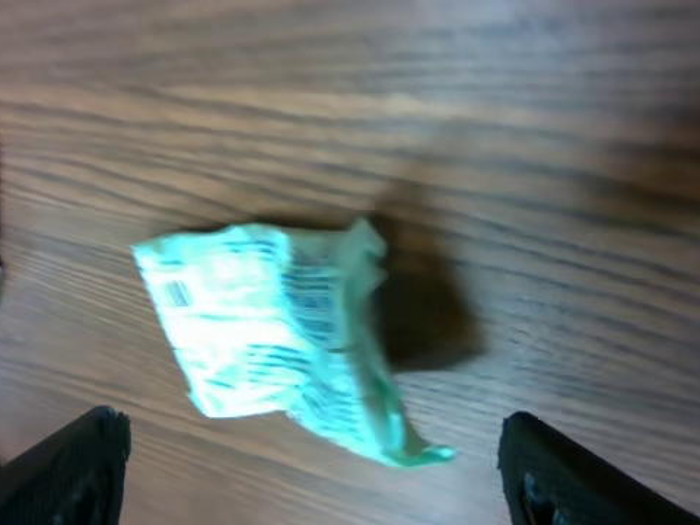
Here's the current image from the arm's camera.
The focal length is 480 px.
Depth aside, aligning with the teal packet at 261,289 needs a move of 1.9 centimeters left and 0.3 centimeters up.
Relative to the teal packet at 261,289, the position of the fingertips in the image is lower.
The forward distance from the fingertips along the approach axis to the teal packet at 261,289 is 5.6 centimeters.
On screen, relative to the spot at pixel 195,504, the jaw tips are higher.
